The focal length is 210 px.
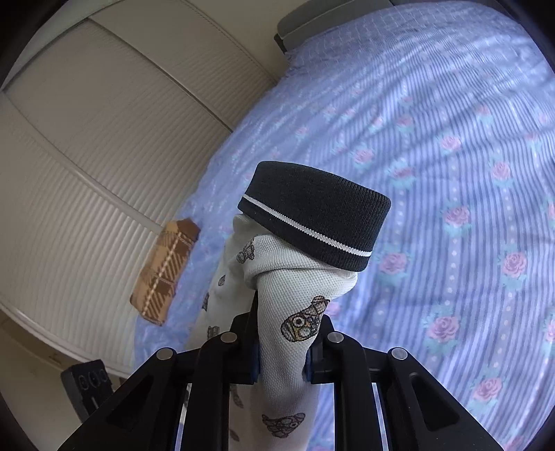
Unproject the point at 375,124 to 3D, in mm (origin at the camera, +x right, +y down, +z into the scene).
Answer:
(126, -152, 235)

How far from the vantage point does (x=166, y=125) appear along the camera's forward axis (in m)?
1.08

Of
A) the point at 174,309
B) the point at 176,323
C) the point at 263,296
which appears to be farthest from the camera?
the point at 174,309

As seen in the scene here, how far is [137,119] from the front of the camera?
92.9 centimetres

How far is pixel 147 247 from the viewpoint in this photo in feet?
3.35

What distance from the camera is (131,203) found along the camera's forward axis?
3.132 ft

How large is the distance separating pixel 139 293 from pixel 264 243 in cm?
45.5

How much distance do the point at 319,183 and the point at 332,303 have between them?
0.429 feet

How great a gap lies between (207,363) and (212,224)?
1.242 ft

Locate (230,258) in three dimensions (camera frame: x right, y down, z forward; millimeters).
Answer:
(-34, 13, 140)

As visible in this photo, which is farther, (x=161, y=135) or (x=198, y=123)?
(x=198, y=123)

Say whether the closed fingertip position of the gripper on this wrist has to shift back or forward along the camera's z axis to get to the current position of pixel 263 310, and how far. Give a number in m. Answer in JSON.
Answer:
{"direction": "back", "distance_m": 0.053}

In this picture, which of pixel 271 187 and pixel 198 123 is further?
pixel 198 123

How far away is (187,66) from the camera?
3.580 ft

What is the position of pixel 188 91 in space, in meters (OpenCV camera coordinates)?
(-0.655, -1.044, 1.143)

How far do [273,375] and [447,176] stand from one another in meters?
0.19

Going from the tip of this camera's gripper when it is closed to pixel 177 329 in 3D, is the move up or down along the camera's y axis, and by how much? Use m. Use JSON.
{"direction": "down", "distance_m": 0.124}

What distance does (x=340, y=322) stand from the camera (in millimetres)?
161

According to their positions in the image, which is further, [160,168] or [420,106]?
[160,168]

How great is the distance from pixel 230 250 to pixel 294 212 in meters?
0.08

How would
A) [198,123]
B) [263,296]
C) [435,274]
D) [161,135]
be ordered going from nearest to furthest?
[263,296], [435,274], [161,135], [198,123]

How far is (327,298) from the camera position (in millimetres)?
76

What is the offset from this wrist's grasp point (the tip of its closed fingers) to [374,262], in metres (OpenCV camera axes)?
(0.076, -0.017, 0.035)

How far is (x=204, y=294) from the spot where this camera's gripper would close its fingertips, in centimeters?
22.2

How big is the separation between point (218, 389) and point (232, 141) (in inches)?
31.25

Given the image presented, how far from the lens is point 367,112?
26.0 cm

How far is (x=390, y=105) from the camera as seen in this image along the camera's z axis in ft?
0.76
